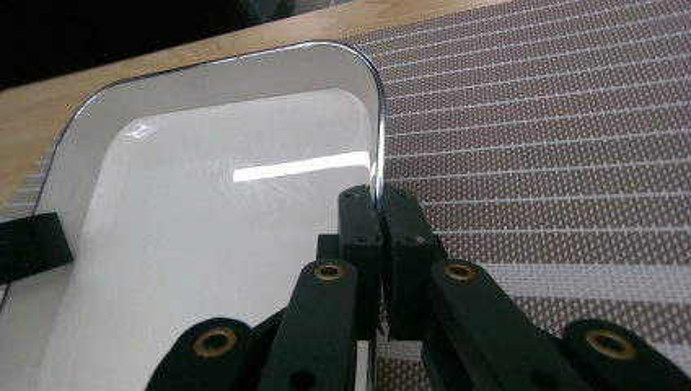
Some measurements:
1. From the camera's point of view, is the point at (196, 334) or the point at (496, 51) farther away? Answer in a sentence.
The more distant is the point at (496, 51).
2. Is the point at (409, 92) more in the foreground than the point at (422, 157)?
No
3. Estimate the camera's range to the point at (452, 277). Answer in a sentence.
The depth is 0.067 m.
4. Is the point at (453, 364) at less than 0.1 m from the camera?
Yes
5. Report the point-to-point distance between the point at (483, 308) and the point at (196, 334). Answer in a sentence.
I get 0.046 m.
